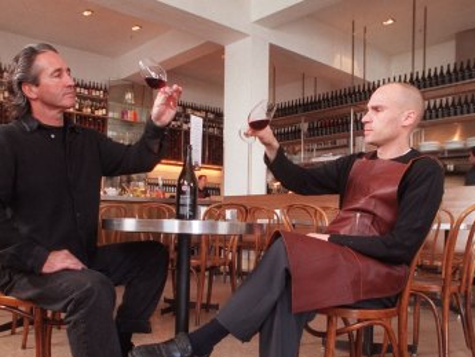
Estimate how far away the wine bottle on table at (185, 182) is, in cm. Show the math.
Edge pixels: (187, 144), (187, 219)
Real size ~ 28.8 cm
Apparent size = 219 - 144 = 75 px
Focal length ~ 480 px
Depth = focal length * real size / apparent size = 480 * 28.8 / 75 = 184.3 cm
